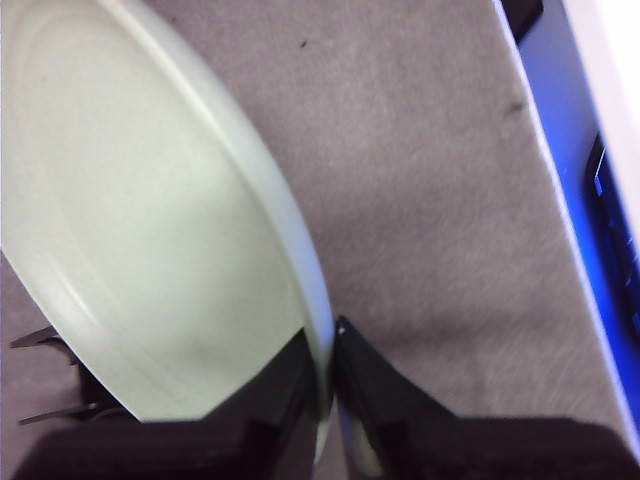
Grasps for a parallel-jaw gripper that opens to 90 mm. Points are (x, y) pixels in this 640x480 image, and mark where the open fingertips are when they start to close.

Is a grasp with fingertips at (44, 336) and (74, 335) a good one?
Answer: Yes

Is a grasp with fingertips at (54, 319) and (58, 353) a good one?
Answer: Yes

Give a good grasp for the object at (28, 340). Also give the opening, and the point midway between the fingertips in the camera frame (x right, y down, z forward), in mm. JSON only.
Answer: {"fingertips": [[57, 316], [60, 354]], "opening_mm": 33, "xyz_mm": [-238, 84, 404]}

